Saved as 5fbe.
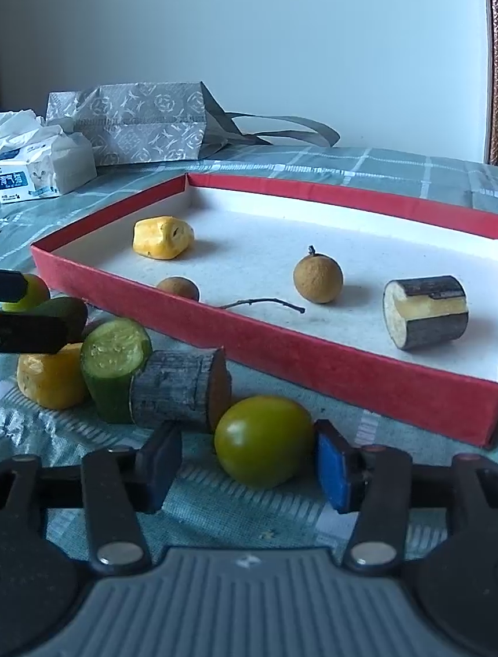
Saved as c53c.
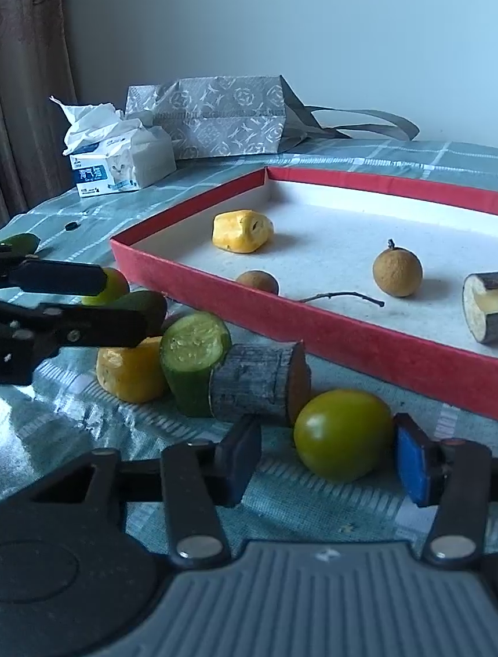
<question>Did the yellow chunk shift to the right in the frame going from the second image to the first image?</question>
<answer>no</answer>
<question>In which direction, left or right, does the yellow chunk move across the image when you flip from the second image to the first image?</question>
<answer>left</answer>
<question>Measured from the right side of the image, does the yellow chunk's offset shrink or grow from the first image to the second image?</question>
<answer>shrink</answer>
